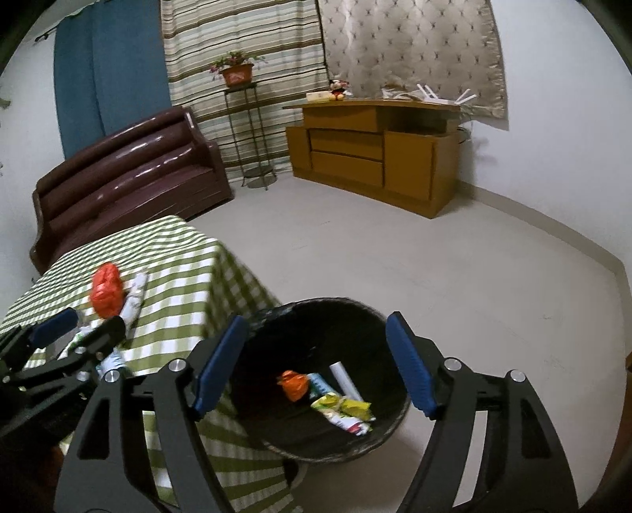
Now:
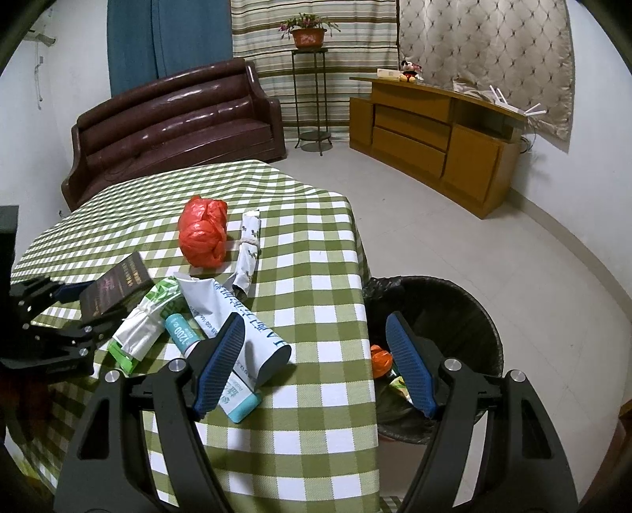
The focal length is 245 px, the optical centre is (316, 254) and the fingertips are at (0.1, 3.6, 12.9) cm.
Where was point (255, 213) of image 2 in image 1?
[146, 270]
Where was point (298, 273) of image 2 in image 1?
[160, 316]
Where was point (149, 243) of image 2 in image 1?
[83, 304]
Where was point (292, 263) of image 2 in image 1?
[159, 308]
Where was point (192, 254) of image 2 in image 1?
[97, 309]
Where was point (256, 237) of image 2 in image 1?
[142, 290]
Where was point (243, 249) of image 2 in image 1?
[128, 302]
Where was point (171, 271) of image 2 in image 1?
[93, 324]
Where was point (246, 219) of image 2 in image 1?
[137, 276]
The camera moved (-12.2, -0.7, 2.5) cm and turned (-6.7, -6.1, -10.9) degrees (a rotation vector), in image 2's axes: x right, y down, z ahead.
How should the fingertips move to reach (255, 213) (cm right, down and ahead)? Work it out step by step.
In image 1: (146, 270)
Lens distortion: too large to triangulate
Depth ≈ 25.1 cm
Right of the camera ≈ -6.5 cm
Down from the camera ≈ -4.4 cm
Offset = (right, down, depth) - fingertips = (-6.5, -4.4, 25.1) - (0.1, 3.6, 12.9) = (-6.6, -8.0, 12.2) cm
Would closing now pinch that exact spot? no
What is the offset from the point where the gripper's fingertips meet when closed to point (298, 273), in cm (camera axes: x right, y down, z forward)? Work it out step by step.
In image 1: (160, 316)
Lens distortion: too large to triangulate
Depth ≈ 19.1 cm
Right of the camera = (x - centre x) × depth / focal length = (298 - 316) × 19.1 / 245 = -1.4 cm
Down from the camera = (y - centre y) × depth / focal length = (273 - 254) × 19.1 / 245 = 1.5 cm
Offset = (right, down, depth) - fingertips = (-1.4, 1.5, 19.1) - (0.1, 3.6, 12.9) = (-1.5, -2.1, 6.2) cm
Would closing now pinch that exact spot? no
